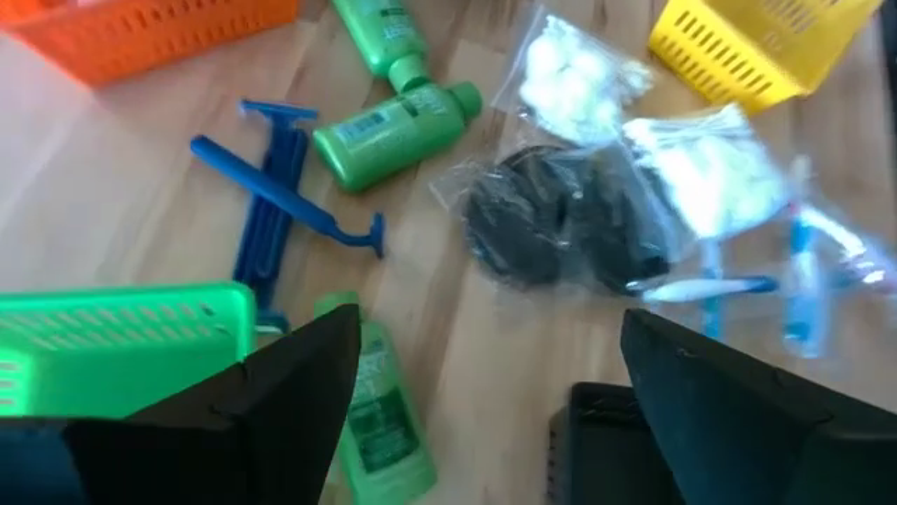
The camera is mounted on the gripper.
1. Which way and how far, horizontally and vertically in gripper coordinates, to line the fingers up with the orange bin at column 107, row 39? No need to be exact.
18cm to the left, 8cm up
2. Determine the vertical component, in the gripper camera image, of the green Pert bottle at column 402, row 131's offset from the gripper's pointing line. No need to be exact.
3cm up
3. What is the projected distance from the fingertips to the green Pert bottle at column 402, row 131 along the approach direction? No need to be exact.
16cm
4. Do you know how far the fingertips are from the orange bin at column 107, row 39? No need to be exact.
25cm
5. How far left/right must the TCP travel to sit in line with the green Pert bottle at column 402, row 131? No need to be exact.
4cm to the left
